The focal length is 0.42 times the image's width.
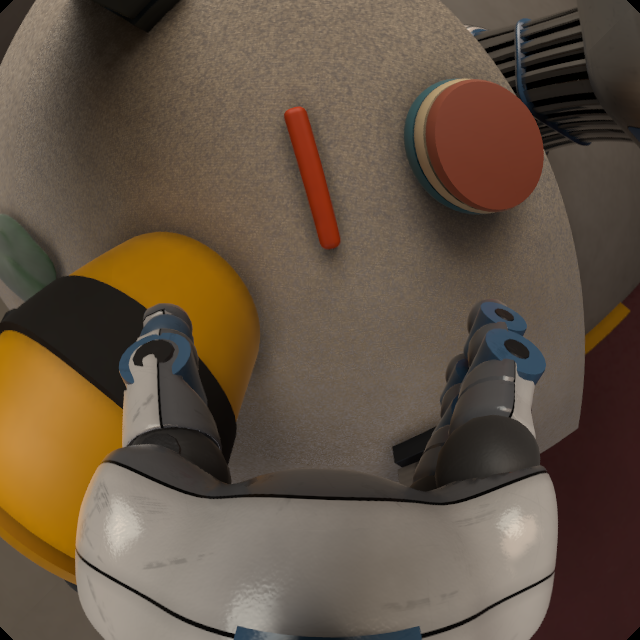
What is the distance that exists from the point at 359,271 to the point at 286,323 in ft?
0.368

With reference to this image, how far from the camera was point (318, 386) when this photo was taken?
39.4 cm

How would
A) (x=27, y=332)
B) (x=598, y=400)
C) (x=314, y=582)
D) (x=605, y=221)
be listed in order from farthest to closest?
(x=598, y=400), (x=605, y=221), (x=27, y=332), (x=314, y=582)

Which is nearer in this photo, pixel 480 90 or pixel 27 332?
pixel 27 332

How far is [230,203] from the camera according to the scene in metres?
0.254

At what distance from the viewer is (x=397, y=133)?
0.688ft

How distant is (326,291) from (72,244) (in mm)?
397

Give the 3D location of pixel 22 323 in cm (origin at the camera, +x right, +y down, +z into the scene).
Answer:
(-18.8, 0.2, 9.2)

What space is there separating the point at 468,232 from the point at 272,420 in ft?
1.379

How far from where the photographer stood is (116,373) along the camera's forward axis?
12.0 centimetres

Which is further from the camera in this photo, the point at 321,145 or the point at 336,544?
the point at 321,145

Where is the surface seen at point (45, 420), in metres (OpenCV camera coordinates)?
(-0.147, 0.054, 0.081)

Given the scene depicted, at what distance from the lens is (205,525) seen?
1.05 inches

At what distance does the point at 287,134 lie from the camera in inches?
8.48

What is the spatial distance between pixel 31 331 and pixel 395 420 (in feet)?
1.616

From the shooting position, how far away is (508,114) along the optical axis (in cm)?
14.3

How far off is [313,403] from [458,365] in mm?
337

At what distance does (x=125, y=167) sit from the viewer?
8.77 inches

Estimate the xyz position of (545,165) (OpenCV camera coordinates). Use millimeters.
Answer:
(270, -185, 200)

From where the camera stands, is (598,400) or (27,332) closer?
(27,332)

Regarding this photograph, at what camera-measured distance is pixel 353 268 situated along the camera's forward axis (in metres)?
0.291

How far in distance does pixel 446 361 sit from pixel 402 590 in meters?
0.387

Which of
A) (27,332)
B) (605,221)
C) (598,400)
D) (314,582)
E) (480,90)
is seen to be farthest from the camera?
(598,400)
